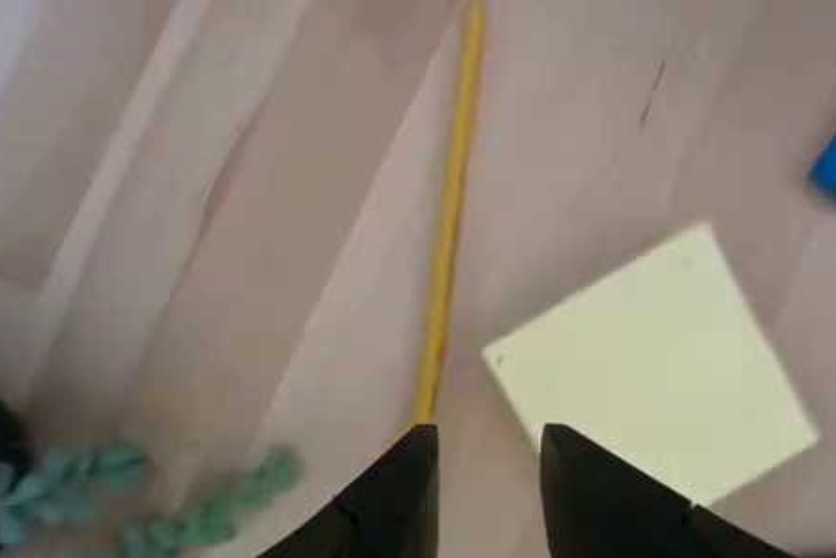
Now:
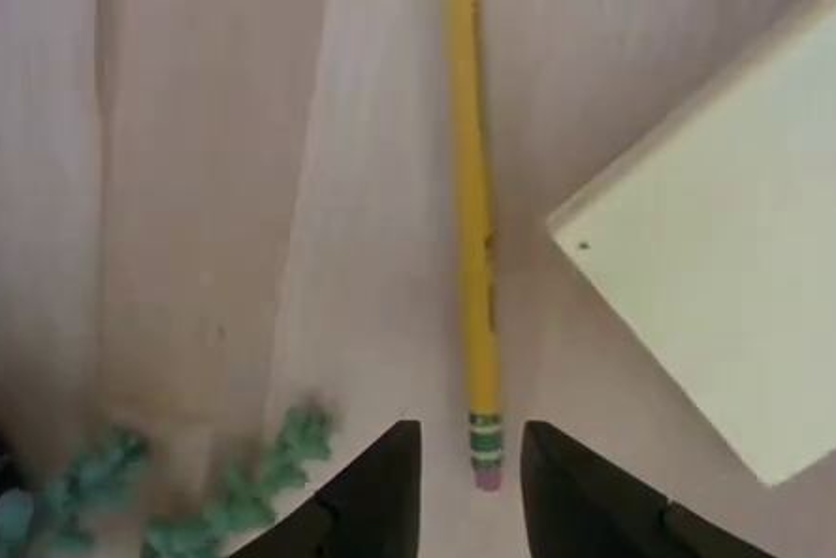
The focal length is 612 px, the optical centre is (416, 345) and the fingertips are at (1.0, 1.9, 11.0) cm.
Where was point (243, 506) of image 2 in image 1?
[215, 516]
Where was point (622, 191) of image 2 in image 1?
[528, 331]
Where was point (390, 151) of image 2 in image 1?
[387, 288]
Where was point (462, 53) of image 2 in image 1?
[444, 240]
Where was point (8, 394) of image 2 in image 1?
[48, 403]
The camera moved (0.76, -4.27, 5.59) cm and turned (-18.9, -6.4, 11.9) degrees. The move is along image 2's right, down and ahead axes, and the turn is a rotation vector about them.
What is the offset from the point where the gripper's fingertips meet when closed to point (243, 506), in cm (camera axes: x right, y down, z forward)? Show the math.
In image 1: (215, 516)
Lens distortion: small
With the camera's turn undone = (215, 516) rotated by (18.9, 6.4, -11.9) degrees = (312, 337)
Shift in y = 337 - 506 = -169 px
Pixels from centre = 337 - 345 = -8 px
Depth = (focal length * move down - pixels from centre * move ahead) / shift = (612 * (-4.27) - (-8) * 5.59) / (-169) = (-2613.24 - (-44.72)) / (-169) = -2568.52 / (-169) = 15.2 cm
Right of the camera = (x - centre x) * depth / focal length = (243 - 416) * 15.2 / 612 = -4.3 cm
Down from the camera = (y - centre y) * depth / focal length = (506 - 345) * 15.2 / 612 = 4.0 cm
Offset = (right, down, depth) - fingertips = (-4.3, 4.0, 15.2) - (1.0, 1.9, 11.0) = (-5.3, 2.1, 4.2) cm
Between the fingers? no
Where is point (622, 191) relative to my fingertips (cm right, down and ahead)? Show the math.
In image 1: (528, 331)
Lens distortion: small
With the camera's turn undone = (528, 331) rotated by (18.9, 6.4, -11.9) degrees = (583, 84)
Shift in y = 84 - 191 = -107 px
Pixels from centre = 84 - 345 = -261 px
Depth = (focal length * move down - pixels from centre * move ahead) / shift = (612 * (-4.27) - (-261) * 5.59) / (-107) = (-2613.24 - (-1458.99)) / (-107) = -1154.25 / (-107) = 10.8 cm
Right of the camera = (x - centre x) * depth / focal length = (622 - 416) * 10.8 / 612 = 3.6 cm
Down from the camera = (y - centre y) * depth / focal length = (191 - 345) * 10.8 / 612 = -2.7 cm
Offset = (right, down, depth) - fingertips = (3.6, -2.7, 10.8) - (1.0, 1.9, 11.0) = (2.6, -4.6, -0.2) cm
Between the fingers? no
